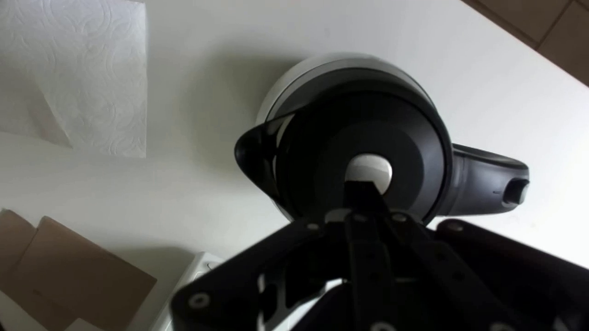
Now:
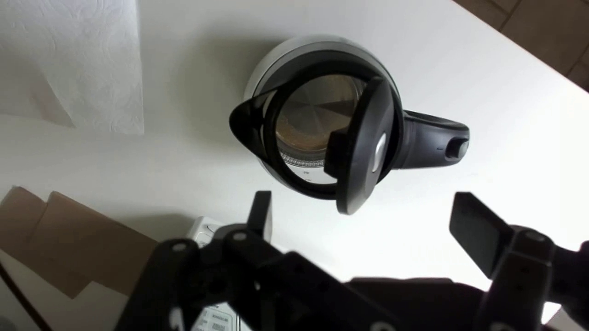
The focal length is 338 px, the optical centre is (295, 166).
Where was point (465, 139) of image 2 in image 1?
[526, 180]
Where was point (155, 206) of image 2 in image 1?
[154, 237]
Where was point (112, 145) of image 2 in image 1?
[110, 169]
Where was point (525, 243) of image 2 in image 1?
on the gripper
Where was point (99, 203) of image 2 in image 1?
[93, 231]
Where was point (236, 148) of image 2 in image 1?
[245, 178]
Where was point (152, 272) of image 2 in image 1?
on the gripper
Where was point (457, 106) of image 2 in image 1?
[497, 139]
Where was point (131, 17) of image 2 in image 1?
[139, 32]
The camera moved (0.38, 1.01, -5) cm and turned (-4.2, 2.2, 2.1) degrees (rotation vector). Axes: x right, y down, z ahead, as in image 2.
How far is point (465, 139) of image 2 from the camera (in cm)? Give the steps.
Same point in image 1: (526, 180)
Lens distortion: small
With the camera's turn undone = (526, 180) rotated by (4.2, -2.2, -2.1) degrees = (507, 147)
Shift in x = 507 - 465 = 42 px
Pixels from centre = 507 - 295 = 212 px
Depth = (focal length * move right - pixels from centre * move ahead) / shift = (338 * 0.38 - 212 * (-5)) / 42 = (128.44 - (-1060)) / 42 = 1188.44 / 42 = 28.3 cm
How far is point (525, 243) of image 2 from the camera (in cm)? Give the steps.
Same point in image 1: it moves with the camera, so can't triangulate
Depth ~ 11.2 cm
